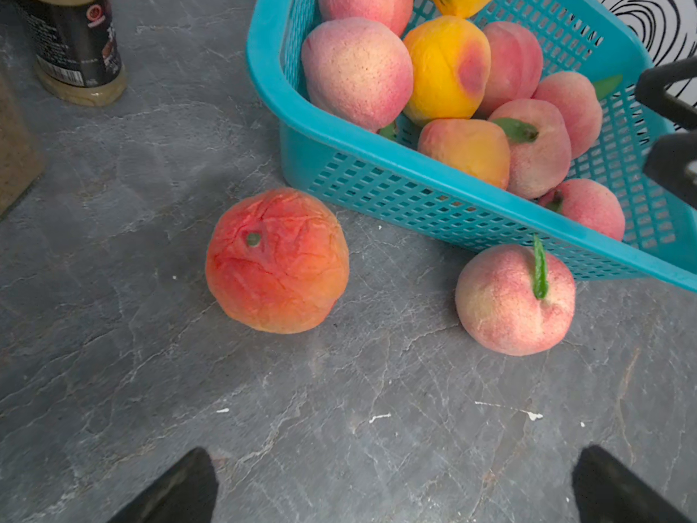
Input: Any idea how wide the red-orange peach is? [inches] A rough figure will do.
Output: Somewhere near 3 inches.
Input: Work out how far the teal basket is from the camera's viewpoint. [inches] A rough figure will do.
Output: 6 inches from the camera.
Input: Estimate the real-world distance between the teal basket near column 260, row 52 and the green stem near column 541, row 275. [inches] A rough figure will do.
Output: Looks like 8 inches.
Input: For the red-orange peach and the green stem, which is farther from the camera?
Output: My answer is the green stem.
